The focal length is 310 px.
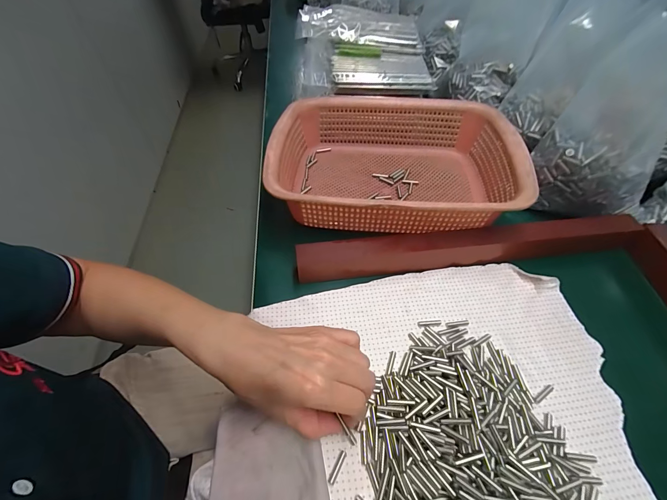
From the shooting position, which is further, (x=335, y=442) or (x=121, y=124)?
(x=121, y=124)

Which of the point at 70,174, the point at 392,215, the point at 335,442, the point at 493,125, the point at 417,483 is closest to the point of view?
the point at 417,483

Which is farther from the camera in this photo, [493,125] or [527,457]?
[493,125]

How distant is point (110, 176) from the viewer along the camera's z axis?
148.1 centimetres

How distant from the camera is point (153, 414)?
0.37m

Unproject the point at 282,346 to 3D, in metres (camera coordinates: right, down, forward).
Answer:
(-0.038, 0.070, 0.225)

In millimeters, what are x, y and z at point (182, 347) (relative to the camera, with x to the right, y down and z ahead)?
(-116, 75, 236)

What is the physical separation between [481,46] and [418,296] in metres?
0.42

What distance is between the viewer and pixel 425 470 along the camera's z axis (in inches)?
8.77

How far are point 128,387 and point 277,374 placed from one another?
0.29m

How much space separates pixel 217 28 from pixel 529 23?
2.02m

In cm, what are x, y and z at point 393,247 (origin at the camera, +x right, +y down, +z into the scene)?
(6.3, -0.3, 32.6)

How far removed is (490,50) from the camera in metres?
0.47

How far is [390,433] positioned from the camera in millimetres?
242

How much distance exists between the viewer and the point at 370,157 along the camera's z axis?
1.561 ft

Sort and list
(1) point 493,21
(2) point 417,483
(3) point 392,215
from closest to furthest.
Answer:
(2) point 417,483
(3) point 392,215
(1) point 493,21

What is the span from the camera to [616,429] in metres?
0.26

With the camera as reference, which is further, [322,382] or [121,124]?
[121,124]

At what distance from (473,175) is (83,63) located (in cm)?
150.7

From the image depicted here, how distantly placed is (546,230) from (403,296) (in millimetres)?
180

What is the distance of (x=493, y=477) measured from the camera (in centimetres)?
22.0

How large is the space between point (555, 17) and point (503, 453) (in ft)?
1.71

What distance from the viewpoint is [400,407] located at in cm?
25.2
